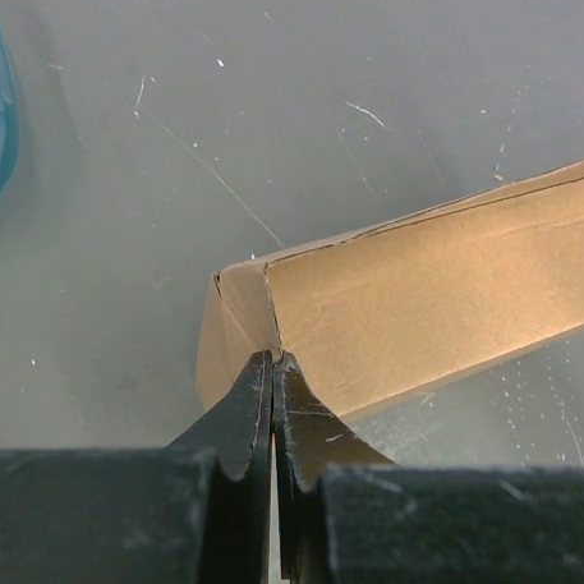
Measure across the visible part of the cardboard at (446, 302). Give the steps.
True span ≈ 6.5 cm
Endpoints: (420, 213), (468, 373)
Apparent span = √((468 - 420)² + (373 - 213)²) = 167 px
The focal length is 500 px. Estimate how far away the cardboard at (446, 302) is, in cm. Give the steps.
Depth = focal length × true span / apparent span = 500 × 6.5 / 167 = 19.5 cm
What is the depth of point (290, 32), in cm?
46.1
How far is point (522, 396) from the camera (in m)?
0.382
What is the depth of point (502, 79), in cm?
49.2
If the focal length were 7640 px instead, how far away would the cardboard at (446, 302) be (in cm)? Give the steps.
Depth = focal length × true span / apparent span = 7640 × 6.5 / 167 = 297.4 cm
